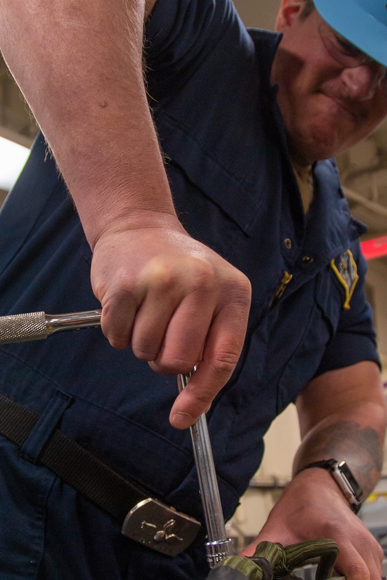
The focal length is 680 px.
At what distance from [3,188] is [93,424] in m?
2.49

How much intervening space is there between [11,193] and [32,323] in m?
0.35

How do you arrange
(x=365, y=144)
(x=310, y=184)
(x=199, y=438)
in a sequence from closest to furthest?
(x=199, y=438)
(x=310, y=184)
(x=365, y=144)

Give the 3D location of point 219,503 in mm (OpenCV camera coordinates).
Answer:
(23, 189, 593)

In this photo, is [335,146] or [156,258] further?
[335,146]

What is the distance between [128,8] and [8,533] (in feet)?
1.63

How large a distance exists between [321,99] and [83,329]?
503 millimetres

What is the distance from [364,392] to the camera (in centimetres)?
113

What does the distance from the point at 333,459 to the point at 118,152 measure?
637 millimetres

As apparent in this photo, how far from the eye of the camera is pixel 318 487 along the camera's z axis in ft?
2.94

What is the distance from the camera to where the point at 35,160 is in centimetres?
82

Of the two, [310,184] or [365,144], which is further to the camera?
[365,144]

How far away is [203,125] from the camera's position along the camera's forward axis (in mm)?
837

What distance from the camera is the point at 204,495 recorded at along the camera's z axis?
596 mm

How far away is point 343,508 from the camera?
2.76 ft

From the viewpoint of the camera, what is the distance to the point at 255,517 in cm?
381

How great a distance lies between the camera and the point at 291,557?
0.58 meters

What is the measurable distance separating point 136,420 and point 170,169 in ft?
0.98

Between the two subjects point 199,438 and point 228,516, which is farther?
point 228,516

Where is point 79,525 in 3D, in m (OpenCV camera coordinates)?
(-0.12, 0.25, 0.70)

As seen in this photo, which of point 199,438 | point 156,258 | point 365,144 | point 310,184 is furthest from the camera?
point 365,144

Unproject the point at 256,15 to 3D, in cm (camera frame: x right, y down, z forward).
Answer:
(28, -120, 303)

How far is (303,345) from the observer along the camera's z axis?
1.00 m
